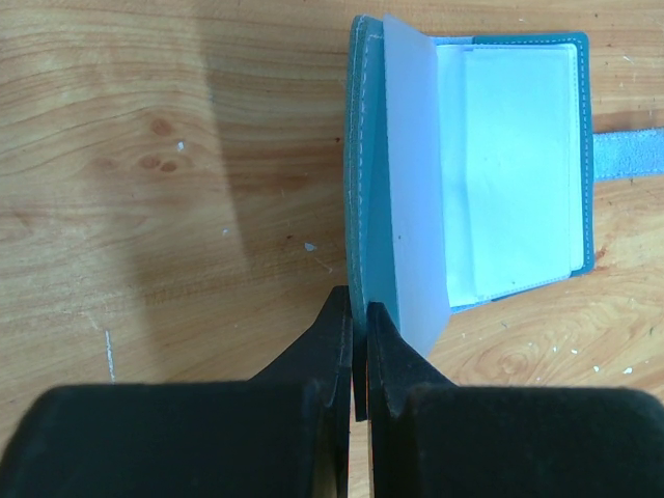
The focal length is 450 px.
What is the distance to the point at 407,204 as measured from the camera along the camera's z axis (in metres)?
0.12

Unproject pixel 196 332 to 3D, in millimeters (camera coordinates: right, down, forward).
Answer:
(-43, 27, 146)

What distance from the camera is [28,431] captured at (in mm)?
35

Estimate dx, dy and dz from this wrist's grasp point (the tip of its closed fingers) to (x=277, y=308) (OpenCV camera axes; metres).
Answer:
(-0.029, 0.000, 0.006)

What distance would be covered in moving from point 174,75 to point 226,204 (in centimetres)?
4.0

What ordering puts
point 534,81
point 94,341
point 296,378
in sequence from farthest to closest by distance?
point 534,81, point 94,341, point 296,378

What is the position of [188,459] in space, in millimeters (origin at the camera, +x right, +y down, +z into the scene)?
(-10, 15, 32)

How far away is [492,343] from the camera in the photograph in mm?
191

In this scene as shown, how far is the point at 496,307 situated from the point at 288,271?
0.09 meters

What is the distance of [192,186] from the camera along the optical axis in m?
0.14

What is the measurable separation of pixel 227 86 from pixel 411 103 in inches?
2.27

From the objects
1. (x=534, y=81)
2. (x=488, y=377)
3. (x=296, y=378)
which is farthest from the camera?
(x=488, y=377)

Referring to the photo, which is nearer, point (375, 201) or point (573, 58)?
point (375, 201)

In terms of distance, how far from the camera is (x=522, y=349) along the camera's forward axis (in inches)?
7.81

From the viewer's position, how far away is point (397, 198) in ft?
0.37

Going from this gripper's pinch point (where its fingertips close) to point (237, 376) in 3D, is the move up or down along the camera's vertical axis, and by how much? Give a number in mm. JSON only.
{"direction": "down", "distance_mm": 23}

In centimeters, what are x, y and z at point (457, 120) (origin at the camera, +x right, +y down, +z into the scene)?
(4.5, -4.6, 15.8)

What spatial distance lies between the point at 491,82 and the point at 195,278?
12.5 cm

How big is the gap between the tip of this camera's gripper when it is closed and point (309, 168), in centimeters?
5.0

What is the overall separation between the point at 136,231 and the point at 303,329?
0.06m

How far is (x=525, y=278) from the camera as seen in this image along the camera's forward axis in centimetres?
18.1

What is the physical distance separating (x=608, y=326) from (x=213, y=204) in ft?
0.66

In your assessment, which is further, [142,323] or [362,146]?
[142,323]

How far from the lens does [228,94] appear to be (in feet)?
0.46

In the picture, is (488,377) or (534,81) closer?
(534,81)

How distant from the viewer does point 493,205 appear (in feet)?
0.56

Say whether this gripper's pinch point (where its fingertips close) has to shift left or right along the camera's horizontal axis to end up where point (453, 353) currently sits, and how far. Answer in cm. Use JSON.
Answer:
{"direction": "right", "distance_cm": 4.1}
